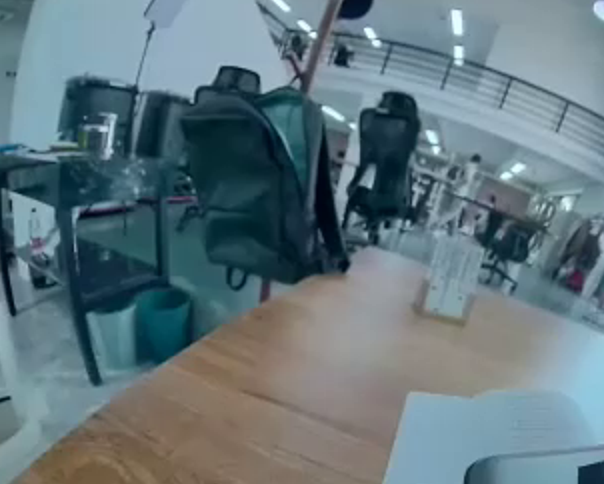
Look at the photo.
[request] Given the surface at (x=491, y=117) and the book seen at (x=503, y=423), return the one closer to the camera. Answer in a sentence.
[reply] Pretty sure it's the book seen at (x=503, y=423).
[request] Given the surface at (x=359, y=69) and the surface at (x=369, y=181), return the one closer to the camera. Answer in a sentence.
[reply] Pretty sure it's the surface at (x=369, y=181).
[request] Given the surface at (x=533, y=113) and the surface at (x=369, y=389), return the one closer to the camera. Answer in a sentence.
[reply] Pretty sure it's the surface at (x=369, y=389).
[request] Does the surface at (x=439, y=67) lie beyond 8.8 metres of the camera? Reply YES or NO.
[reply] NO
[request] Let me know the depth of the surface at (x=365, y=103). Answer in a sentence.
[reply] The depth is 6.0 metres.
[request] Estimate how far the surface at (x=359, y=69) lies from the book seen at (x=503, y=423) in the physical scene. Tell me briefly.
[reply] approx 6.8 metres
